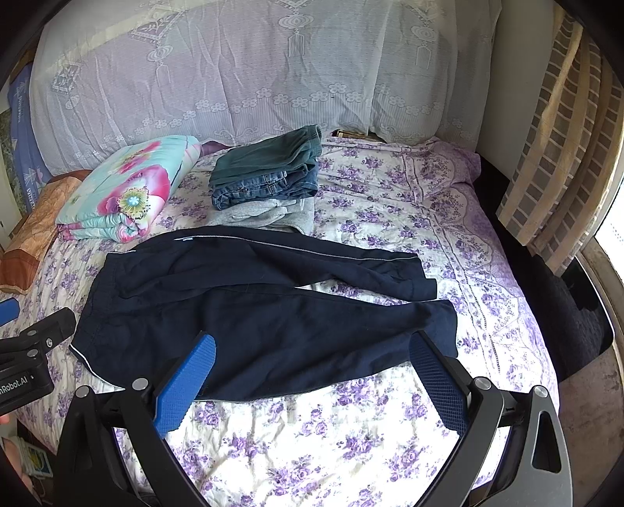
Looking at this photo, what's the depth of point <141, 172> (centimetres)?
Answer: 50.1 centimetres
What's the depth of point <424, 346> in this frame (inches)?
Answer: 3.8 inches
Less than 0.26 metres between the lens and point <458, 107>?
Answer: no
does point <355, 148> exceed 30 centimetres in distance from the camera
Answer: yes
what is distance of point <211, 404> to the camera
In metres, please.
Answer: 0.290 metres
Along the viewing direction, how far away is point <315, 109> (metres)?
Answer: 0.614 metres
